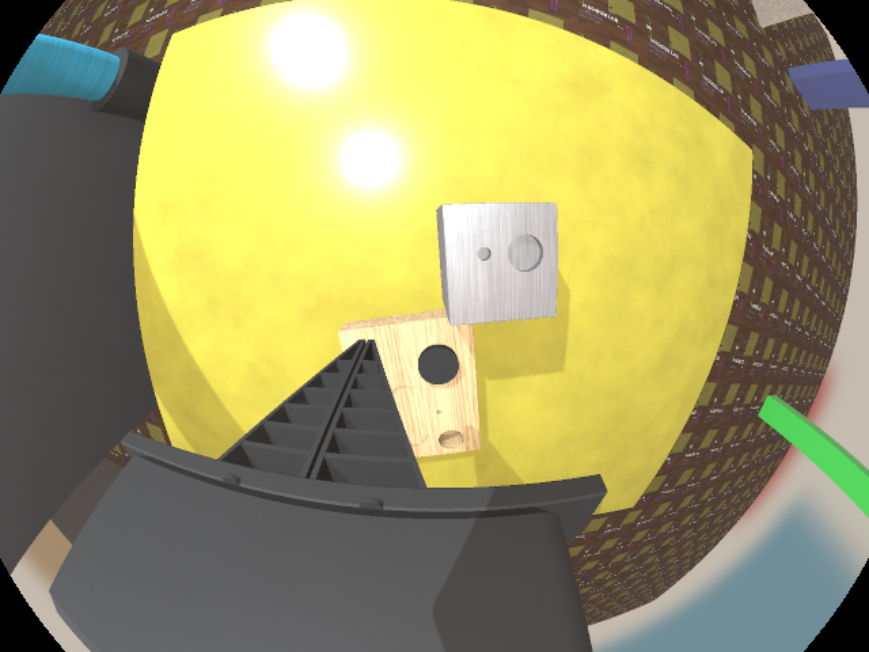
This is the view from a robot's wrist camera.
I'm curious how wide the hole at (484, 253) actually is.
About 0.8 centimeters.
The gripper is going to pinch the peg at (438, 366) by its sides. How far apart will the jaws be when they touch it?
About 3.2 centimeters.
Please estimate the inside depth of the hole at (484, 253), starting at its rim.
About 0.6 centimeters.
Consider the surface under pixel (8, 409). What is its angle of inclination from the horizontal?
About 90°.
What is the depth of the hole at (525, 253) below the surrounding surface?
About 0.6 centimeters.
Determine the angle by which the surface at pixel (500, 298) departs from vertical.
About 90°.
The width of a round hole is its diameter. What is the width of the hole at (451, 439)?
About 2.4 centimeters.
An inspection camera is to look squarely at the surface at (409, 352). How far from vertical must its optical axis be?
About 0°.
